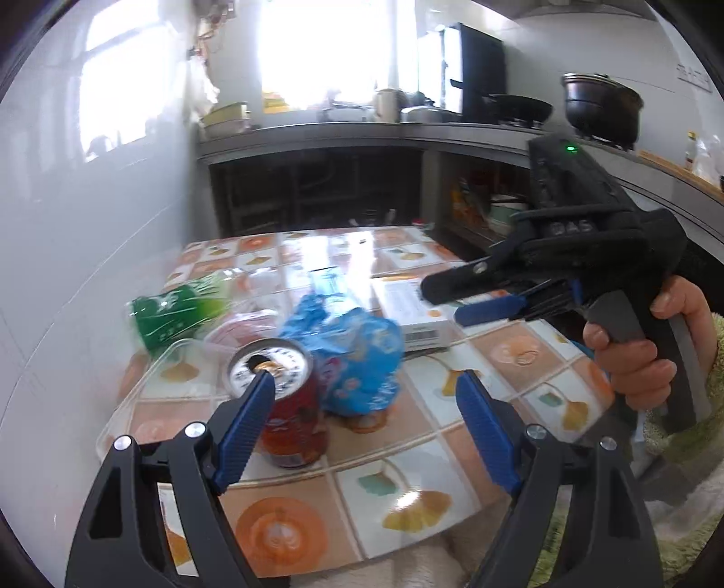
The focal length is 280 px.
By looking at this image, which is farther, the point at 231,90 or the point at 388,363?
the point at 231,90

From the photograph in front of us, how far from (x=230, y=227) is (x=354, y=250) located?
46.97 inches

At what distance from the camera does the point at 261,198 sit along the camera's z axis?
1.485 metres

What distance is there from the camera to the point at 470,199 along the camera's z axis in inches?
41.85

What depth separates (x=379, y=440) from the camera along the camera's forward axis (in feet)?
0.708

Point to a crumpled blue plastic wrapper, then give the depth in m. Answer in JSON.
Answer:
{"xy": [358, 358], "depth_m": 0.213}

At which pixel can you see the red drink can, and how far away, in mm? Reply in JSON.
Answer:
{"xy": [294, 421], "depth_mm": 160}

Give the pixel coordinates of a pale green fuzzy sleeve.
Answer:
(683, 434)

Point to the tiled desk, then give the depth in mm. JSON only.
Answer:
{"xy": [407, 457], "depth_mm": 200}

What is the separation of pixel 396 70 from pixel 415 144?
2.781 ft

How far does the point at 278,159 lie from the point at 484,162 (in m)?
0.982

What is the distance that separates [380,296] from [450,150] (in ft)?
2.891

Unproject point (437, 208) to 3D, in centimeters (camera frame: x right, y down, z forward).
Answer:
(33.5, -42.3, 114.6)

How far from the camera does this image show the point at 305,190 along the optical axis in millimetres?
1448

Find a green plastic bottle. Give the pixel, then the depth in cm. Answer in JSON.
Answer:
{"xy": [177, 315], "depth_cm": 28.4}

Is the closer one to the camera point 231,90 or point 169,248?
point 169,248

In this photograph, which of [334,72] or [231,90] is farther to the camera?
[334,72]

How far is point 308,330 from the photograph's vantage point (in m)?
0.265

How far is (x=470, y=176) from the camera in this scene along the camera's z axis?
1.109m

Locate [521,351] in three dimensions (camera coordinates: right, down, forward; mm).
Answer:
(195, 57, 294)

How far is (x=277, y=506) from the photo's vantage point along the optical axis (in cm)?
16.2

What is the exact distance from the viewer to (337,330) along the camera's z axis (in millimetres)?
236
